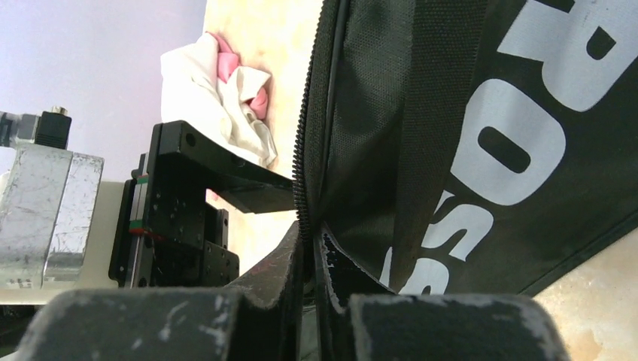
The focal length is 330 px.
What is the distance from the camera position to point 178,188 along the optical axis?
0.176 metres

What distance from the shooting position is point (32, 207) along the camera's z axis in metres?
0.104

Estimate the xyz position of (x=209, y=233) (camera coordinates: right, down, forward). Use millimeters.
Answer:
(-76, 35, 226)

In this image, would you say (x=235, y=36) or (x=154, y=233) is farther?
(x=235, y=36)

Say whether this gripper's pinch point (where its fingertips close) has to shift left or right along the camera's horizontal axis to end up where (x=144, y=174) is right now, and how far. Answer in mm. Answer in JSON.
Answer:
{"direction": "left", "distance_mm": 86}

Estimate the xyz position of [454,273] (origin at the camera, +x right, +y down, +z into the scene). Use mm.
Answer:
(95, 64, 228)

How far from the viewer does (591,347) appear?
0.180 metres

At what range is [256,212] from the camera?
24.4cm

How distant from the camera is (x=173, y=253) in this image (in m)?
0.176

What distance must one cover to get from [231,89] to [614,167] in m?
0.403

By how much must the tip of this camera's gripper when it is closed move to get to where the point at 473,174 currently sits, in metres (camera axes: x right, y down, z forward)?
(0.106, -0.026, 0.065)

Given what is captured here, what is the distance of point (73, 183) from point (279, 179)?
11.6cm

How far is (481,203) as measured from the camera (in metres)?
0.215

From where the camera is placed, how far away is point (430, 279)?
232 mm

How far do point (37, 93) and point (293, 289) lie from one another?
694mm

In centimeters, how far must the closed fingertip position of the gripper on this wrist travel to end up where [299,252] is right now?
4.2

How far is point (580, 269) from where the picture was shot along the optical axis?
0.603 ft

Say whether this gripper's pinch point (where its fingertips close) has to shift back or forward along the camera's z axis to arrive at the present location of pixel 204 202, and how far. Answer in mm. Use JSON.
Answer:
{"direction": "forward", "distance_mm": 50}

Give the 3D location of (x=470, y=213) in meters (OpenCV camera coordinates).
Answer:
(0.102, 0.020, 0.217)

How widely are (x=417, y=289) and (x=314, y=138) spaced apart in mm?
166

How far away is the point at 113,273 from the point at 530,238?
233mm

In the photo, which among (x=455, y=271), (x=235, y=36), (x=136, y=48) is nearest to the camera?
(x=455, y=271)

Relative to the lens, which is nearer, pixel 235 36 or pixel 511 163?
pixel 511 163

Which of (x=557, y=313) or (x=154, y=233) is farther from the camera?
(x=557, y=313)

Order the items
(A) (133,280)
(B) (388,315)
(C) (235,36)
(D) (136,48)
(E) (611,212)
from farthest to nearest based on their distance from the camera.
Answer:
(D) (136,48), (C) (235,36), (E) (611,212), (A) (133,280), (B) (388,315)

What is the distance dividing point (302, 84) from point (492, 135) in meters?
0.233

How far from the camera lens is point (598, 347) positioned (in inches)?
7.02
